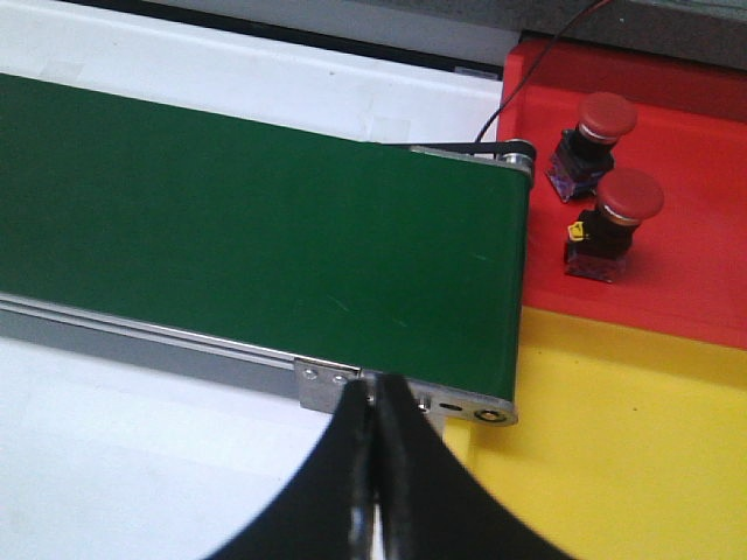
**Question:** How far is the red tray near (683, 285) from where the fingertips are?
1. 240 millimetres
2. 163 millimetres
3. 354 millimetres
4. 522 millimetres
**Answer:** 3

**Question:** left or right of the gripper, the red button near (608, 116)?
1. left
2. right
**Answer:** 2

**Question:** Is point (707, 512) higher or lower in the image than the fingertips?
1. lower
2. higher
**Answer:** 1

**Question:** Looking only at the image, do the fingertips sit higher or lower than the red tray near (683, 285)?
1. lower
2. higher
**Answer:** 1

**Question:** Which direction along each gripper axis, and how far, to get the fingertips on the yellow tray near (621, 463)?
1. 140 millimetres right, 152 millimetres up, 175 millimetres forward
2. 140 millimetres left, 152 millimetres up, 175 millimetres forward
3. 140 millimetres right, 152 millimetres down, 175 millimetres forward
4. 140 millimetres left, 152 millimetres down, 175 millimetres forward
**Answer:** 3

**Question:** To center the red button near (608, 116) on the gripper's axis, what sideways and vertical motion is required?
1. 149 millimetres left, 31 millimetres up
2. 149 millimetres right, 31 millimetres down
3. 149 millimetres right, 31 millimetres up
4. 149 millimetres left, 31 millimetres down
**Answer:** 3

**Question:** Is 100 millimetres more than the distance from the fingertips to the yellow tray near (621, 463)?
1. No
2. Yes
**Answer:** 1

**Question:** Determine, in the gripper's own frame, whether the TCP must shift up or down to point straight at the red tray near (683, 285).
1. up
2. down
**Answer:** 2

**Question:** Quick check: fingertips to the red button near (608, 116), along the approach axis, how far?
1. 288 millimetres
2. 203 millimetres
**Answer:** 1

